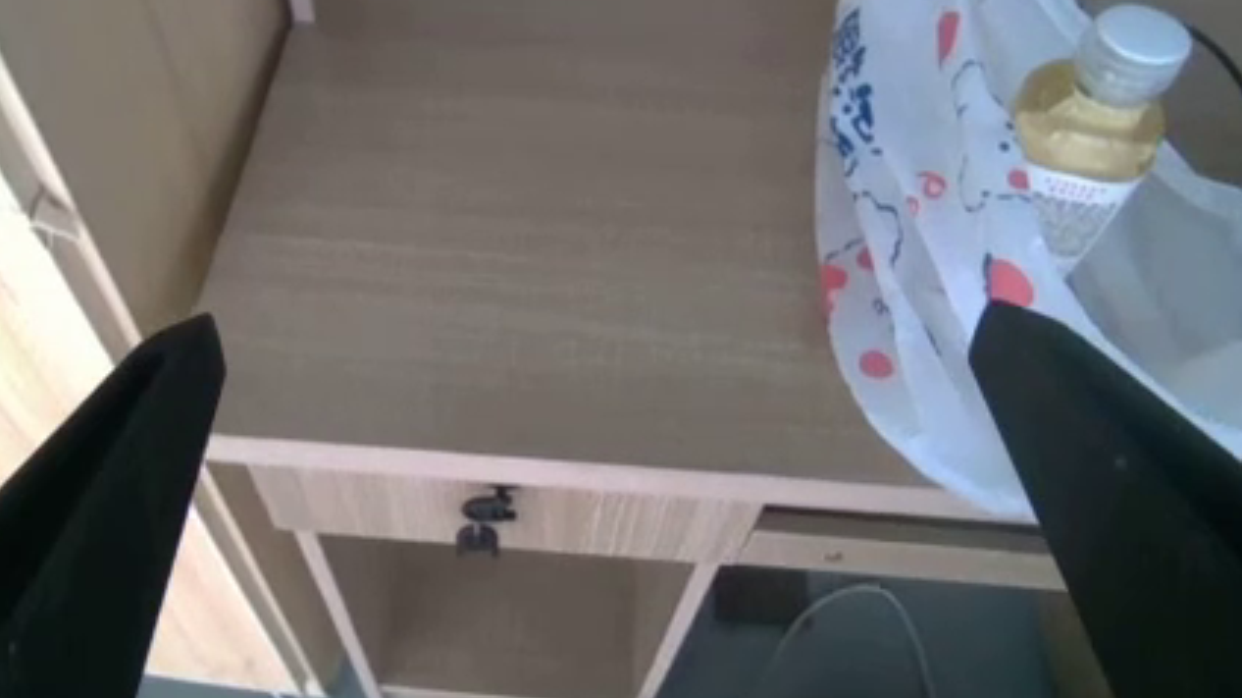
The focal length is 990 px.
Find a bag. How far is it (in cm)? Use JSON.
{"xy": [1199, 301], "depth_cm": 47.9}
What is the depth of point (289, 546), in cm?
81.7
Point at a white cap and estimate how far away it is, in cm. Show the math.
Pixel: (1134, 42)
Opposite edges: (1133, 7), (1133, 104)
Size in pixels = 104 - 7 = 97 px
Physical size ≈ 3.9 cm
Depth = focal length · physical size / size in pixels = 990 · 3.9 / 97 = 39.8 cm
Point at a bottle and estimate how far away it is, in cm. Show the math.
Pixel: (1087, 116)
Opposite edges: (1030, 78), (1148, 166)
Size in pixels = √((1148 - 1030)² + (166 - 78)²) = 147 px
Physical size ≈ 6.0 cm
Depth = focal length · physical size / size in pixels = 990 · 6.0 / 147 = 40.4 cm
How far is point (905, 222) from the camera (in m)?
0.448
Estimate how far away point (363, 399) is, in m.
0.477
